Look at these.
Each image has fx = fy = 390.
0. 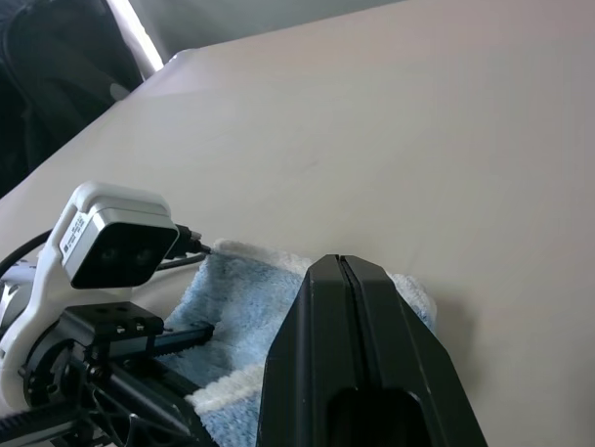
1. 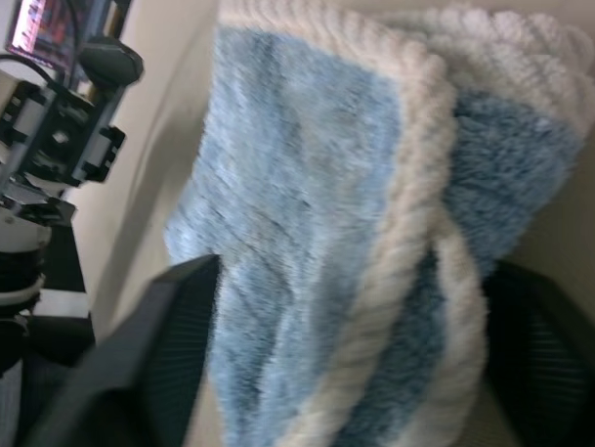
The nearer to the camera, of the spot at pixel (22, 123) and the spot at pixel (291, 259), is the spot at pixel (291, 259).
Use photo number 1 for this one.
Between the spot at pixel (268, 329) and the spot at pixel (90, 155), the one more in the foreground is the spot at pixel (268, 329).
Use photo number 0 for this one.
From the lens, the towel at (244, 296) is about 0.233 m away.
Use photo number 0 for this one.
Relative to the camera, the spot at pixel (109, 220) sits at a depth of 0.168 m.
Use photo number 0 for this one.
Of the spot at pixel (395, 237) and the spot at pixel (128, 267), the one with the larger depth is the spot at pixel (395, 237).
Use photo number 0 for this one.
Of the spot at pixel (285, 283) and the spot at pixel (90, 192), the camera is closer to the spot at pixel (90, 192).
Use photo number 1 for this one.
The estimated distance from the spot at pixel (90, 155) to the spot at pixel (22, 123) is 0.039 m.
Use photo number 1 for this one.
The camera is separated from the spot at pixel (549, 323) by 0.066 m.
